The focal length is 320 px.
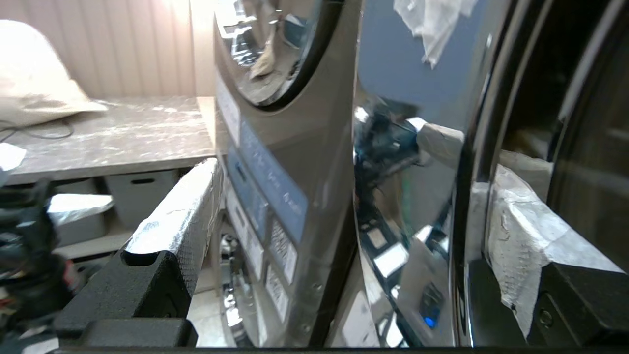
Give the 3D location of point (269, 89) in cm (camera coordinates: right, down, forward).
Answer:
(-7.1, -13.4, 49.0)

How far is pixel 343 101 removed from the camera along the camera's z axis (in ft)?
1.153

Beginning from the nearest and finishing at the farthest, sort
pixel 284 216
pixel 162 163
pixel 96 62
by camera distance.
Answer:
1. pixel 284 216
2. pixel 162 163
3. pixel 96 62

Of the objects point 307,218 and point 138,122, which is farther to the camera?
point 138,122

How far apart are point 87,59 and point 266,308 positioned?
1.281 metres

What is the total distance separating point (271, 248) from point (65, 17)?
1308 millimetres

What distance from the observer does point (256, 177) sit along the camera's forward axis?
0.613 meters

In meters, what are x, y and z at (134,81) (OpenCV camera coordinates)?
(-0.801, -0.423, 1.410)

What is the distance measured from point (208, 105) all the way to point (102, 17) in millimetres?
526

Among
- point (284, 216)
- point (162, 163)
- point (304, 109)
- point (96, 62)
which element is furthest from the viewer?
point (96, 62)

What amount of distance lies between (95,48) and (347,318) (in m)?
1.501

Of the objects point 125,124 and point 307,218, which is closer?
point 307,218

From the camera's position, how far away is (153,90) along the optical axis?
1.458 meters

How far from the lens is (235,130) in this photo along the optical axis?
0.692 m

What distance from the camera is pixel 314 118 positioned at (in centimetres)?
39.6

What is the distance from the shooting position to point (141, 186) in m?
1.197

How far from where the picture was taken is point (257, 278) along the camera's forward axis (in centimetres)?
74.8

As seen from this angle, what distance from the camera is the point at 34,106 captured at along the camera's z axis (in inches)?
46.21

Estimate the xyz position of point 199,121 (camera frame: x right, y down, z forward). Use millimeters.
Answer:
(-462, -224, 1274)

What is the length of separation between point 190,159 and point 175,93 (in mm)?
570

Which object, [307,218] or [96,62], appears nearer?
[307,218]

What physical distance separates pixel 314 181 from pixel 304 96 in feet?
0.361

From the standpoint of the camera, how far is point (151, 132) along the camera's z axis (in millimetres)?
1196
